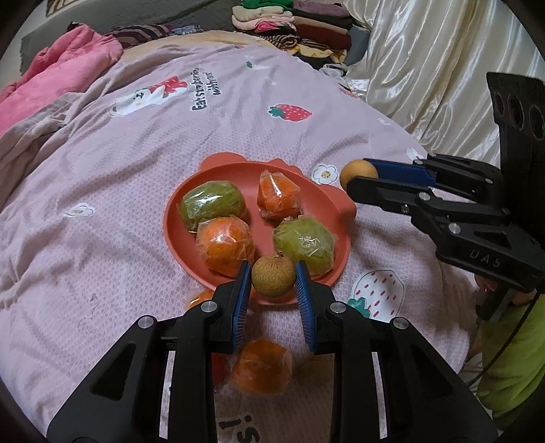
<question>From the camera's point of view, which is nearer: the coral plate seen at (171, 218) or the wrapped orange fruit seen at (262, 366)?
A) the coral plate
B) the wrapped orange fruit</question>
<answer>B</answer>
<question>From the camera's point of view, which is nearer: point (200, 216) or the small yellow-brown fruit seen at (358, 170)?
A) the small yellow-brown fruit seen at (358, 170)
B) point (200, 216)</question>
<answer>A</answer>
<question>From the camera's point of view, which is nearer: point (251, 330) or the small brown round fruit seen at (273, 278)?
A) the small brown round fruit seen at (273, 278)
B) point (251, 330)</question>
<answer>A</answer>
<question>From the camera's point of view, which is nearer: point (351, 196) or point (261, 134)?
A) point (351, 196)
B) point (261, 134)</question>
<answer>A</answer>
<question>From the camera's point of view, which is nearer: point (245, 39) or point (207, 103)?
A) point (207, 103)
B) point (245, 39)</question>
<answer>A</answer>
<question>What is the depth value of point (353, 158)?
A) 199.5 centimetres
B) 25.3 centimetres
C) 50.4 centimetres
D) 100.3 centimetres</question>
<answer>B</answer>
